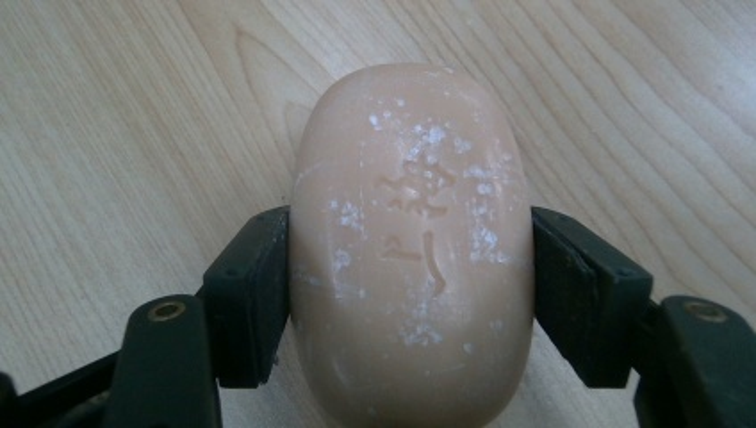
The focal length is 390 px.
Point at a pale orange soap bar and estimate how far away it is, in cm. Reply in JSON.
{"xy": [410, 232], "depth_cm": 7.2}
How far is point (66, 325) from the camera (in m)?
0.10
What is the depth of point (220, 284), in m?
0.06
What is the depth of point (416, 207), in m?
0.07
